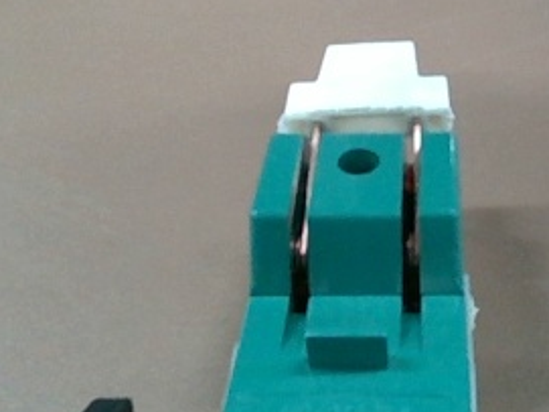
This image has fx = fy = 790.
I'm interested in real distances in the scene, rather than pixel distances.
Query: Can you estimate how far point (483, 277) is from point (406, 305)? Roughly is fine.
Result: Around 2 inches
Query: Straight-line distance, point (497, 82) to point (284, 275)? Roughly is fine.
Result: Around 6 inches
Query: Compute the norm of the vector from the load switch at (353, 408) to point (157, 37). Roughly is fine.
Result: Around 9 inches
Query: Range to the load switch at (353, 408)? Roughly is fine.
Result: Around 5 inches
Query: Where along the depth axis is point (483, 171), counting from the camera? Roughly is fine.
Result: Around 9 inches
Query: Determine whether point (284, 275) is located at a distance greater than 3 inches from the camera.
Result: Yes
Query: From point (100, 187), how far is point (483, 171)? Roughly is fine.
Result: Around 5 inches
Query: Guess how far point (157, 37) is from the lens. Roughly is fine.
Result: Around 13 inches
